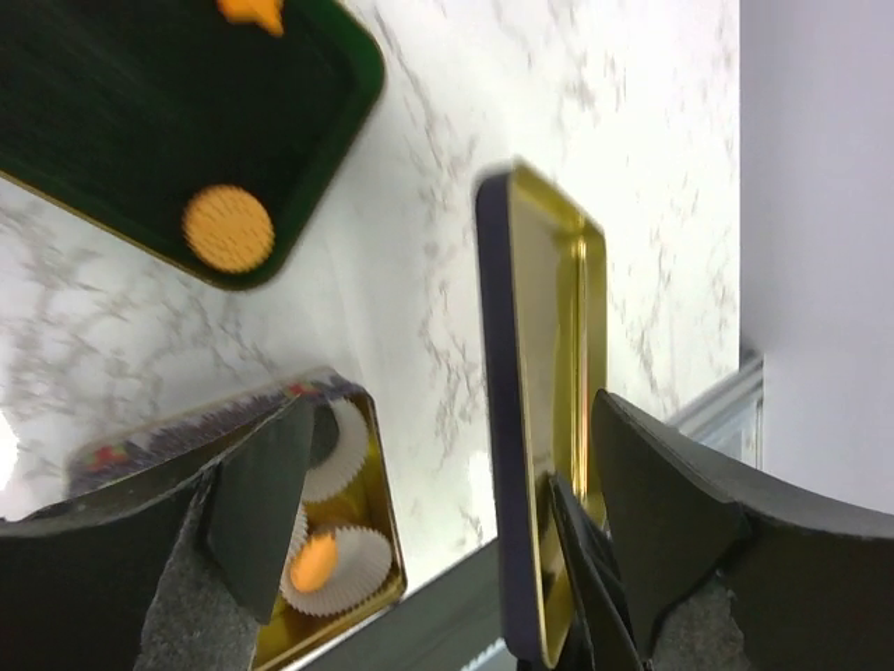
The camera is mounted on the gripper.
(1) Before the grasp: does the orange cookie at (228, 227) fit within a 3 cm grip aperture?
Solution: no
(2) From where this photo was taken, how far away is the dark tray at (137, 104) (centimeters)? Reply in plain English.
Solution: Along the camera's viewing axis, the dark tray at (137, 104) is 28.9 cm out.
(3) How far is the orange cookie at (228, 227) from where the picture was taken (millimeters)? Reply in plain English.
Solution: Seen from the camera, the orange cookie at (228, 227) lies at a depth of 316 mm.
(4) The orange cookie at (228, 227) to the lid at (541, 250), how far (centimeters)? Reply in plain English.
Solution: The distance of the orange cookie at (228, 227) from the lid at (541, 250) is about 18.2 cm.
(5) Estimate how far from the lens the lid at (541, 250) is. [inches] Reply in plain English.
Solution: The depth of the lid at (541, 250) is 10.5 in.
